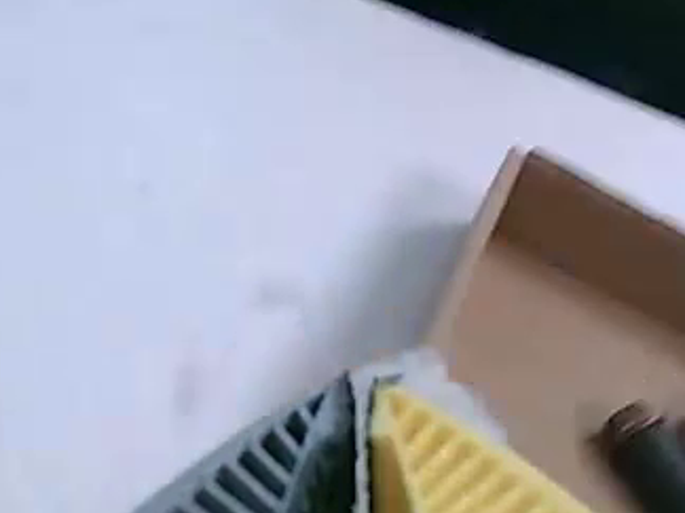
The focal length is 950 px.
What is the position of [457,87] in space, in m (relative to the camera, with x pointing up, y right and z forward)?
(0.076, 0.052, 0.423)

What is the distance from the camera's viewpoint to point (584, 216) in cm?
33.9

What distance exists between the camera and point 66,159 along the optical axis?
12.69 inches

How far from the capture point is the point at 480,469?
0.342ft

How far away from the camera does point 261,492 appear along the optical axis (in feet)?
0.331

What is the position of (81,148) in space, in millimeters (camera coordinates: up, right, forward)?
(37, -88, 327)

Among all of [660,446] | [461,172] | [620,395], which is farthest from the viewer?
[461,172]

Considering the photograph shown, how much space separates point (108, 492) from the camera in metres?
0.249

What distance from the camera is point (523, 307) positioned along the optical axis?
0.337m

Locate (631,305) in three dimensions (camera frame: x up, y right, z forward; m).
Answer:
(-0.018, 0.108, 0.353)

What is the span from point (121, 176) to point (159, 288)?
4.9 cm

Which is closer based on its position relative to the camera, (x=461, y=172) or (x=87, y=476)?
(x=87, y=476)

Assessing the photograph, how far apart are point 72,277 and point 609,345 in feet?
0.603

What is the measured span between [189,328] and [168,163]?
0.071 meters

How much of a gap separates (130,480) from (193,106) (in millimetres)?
156

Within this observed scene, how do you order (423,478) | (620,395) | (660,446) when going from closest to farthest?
(423,478) < (660,446) < (620,395)

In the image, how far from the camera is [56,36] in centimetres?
36.3

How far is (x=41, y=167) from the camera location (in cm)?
31.6

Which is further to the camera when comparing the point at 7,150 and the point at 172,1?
the point at 172,1

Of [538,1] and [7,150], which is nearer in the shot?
[7,150]

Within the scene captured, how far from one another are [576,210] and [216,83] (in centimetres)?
14.7

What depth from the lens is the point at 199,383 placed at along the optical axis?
279 mm

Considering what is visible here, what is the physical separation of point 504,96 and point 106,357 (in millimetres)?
232
